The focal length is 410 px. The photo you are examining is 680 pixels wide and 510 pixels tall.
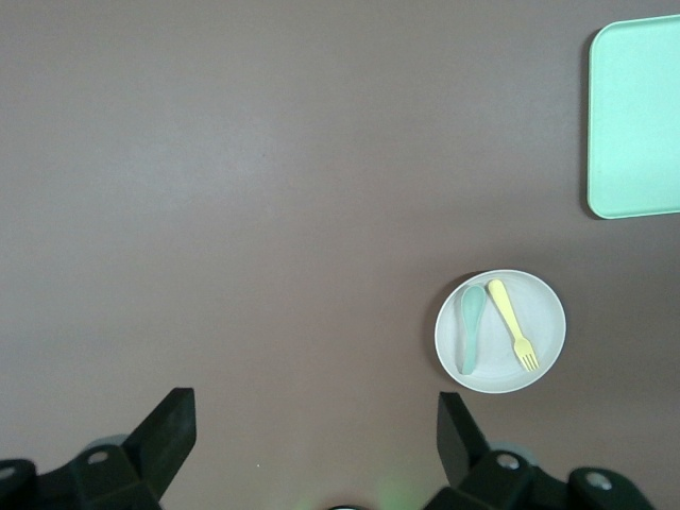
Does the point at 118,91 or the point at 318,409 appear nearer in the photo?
the point at 118,91

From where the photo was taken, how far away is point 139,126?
0.591 m

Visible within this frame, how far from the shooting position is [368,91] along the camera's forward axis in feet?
1.900

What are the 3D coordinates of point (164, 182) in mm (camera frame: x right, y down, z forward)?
(-265, -114, 606)

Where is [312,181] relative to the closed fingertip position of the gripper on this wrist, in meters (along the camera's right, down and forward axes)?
(-0.034, -0.177, 0.440)

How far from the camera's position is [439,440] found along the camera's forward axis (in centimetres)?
14.8

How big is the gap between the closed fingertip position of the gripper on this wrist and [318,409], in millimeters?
543

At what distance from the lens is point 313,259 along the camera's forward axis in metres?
0.627

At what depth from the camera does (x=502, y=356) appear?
25.57 inches

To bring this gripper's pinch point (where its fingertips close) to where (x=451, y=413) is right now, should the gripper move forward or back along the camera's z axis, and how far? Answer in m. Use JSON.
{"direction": "back", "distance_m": 0.032}

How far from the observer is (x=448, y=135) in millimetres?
590

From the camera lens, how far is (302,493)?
0.705m

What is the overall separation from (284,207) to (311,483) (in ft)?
1.545

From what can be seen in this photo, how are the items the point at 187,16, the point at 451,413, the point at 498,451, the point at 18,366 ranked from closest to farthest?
the point at 498,451 → the point at 451,413 → the point at 187,16 → the point at 18,366

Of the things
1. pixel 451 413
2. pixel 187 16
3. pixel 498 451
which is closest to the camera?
pixel 498 451

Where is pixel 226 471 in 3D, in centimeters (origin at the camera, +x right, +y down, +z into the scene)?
(-19.9, 36.1, 69.8)

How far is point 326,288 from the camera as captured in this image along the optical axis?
635mm

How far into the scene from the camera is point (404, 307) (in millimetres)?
640

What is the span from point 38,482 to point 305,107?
0.554 metres

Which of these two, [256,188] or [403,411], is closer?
[256,188]

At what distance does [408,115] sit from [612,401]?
1.844ft

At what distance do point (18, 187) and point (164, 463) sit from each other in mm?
670

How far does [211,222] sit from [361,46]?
331 millimetres

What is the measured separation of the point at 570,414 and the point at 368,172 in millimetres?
513

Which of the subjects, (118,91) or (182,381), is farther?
(182,381)

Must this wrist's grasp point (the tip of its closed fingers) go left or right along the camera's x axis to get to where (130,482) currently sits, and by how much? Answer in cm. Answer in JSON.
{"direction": "left", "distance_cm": 3.9}

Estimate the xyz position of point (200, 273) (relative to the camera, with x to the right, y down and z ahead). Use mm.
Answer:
(-220, 22, 632)
